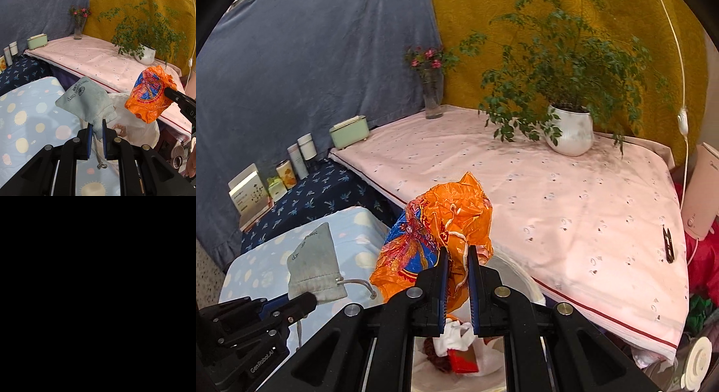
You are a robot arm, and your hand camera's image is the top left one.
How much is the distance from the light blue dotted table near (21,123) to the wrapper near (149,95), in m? Estimated: 0.387 metres.
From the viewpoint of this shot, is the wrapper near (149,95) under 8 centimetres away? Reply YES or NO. NO
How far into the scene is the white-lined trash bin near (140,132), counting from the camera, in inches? Around 13.7 inches.
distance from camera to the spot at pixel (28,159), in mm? I'd estimate 162 millimetres.
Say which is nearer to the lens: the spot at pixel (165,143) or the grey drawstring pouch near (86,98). Going with the grey drawstring pouch near (86,98).
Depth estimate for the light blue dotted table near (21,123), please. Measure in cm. 23.2 centimetres from the camera.
